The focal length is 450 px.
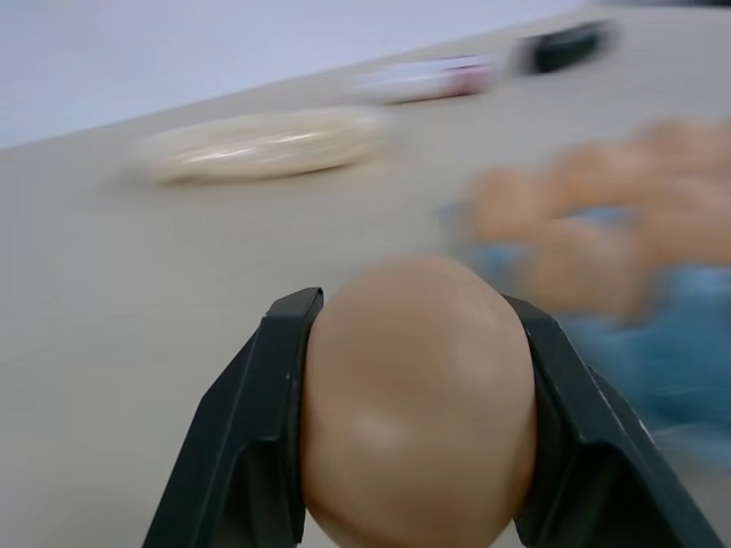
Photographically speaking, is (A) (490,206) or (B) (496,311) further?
(A) (490,206)

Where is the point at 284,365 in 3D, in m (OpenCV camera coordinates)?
(-0.012, 0.013, 0.065)

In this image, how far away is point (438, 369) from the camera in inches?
2.43

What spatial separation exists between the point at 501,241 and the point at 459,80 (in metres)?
0.320

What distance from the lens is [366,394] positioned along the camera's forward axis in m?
0.062

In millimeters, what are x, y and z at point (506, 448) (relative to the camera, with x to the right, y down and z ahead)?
(19, 23, 60)

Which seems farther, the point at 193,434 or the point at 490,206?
the point at 490,206

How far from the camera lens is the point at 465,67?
464mm

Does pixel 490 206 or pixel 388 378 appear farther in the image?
pixel 490 206

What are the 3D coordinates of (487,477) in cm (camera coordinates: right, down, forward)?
(1.6, 2.7, 5.9)

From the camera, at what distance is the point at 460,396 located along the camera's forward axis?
0.060 m

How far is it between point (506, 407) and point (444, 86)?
1.542 ft

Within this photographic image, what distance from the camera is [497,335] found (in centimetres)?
6.6

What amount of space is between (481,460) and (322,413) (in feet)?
0.073

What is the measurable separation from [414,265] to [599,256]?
11.5 centimetres

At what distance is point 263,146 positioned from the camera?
0.362m

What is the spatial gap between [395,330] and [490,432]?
0.061 feet

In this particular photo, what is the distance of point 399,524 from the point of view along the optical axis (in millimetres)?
58

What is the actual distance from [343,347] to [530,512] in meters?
0.036

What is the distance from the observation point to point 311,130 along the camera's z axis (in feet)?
1.173

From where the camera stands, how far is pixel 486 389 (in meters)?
0.061
